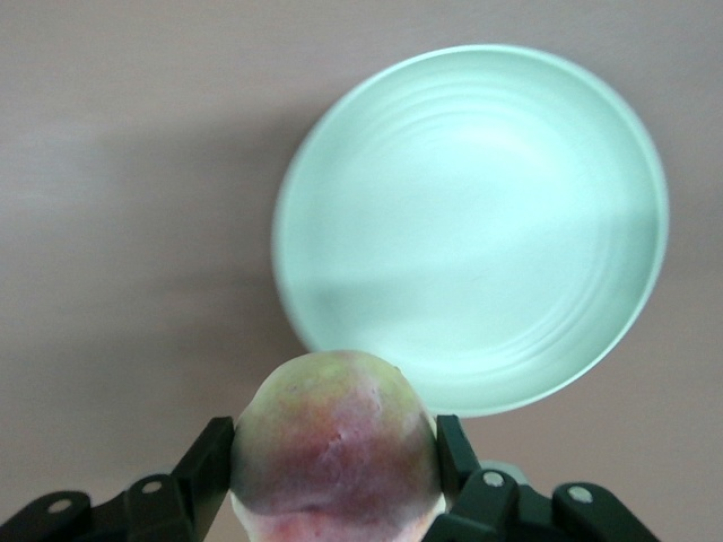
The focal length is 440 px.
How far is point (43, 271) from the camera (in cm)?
29.5
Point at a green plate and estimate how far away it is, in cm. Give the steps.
Location: (470, 220)
Edges: (306, 138), (642, 308)
Size in pixels = √((642 − 306)² + (308 − 138)²) = 377 px
True size ≈ 22.7 cm
Distance = focal length × true size / size in pixels = 440 × 22.7 / 377 = 26.5 cm
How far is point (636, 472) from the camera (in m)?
0.332
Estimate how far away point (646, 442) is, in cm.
32.3
